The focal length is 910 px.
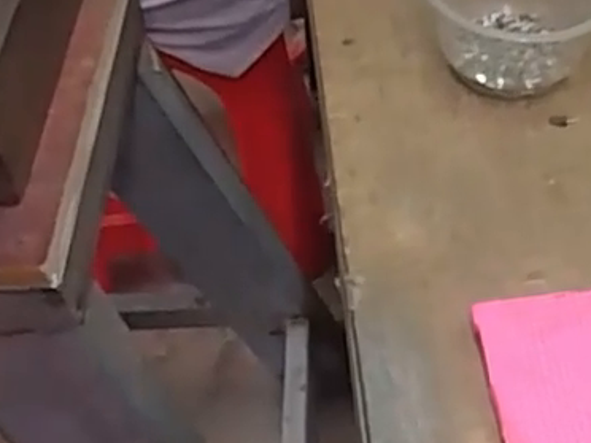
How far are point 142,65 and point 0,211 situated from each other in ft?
0.828

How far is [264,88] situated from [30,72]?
0.827 meters

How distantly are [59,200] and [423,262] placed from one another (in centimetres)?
22.7

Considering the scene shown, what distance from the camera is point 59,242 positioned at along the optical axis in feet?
1.846

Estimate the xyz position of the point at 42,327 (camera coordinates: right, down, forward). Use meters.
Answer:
(-0.149, 0.063, 0.585)

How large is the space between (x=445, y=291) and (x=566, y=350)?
7.3 cm

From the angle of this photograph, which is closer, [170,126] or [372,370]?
[372,370]

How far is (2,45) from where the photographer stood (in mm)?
560

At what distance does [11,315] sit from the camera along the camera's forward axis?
0.577 meters

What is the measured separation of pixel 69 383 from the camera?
2.087 feet

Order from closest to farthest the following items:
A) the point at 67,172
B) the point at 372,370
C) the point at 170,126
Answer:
the point at 372,370
the point at 67,172
the point at 170,126

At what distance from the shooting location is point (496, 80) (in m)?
0.536

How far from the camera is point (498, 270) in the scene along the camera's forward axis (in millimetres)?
465

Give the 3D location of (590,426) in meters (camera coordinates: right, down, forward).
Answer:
(0.131, 0.091, 0.393)

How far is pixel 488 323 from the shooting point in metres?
0.432

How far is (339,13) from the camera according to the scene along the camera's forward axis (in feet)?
1.999

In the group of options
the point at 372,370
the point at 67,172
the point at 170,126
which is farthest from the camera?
the point at 170,126

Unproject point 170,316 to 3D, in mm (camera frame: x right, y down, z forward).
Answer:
(-144, 113, 1135)

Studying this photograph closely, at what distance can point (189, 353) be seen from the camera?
1285 millimetres

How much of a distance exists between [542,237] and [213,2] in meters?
0.586
